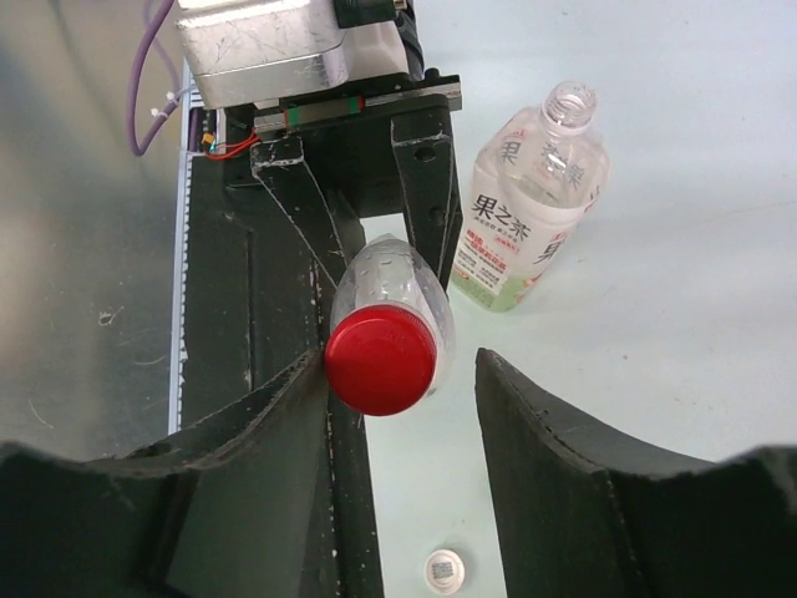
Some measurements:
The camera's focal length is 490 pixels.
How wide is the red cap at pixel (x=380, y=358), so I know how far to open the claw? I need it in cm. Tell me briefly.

3.1 centimeters, roughly.

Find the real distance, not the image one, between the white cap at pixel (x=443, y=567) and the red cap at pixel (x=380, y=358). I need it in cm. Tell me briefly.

About 30.5 centimeters.

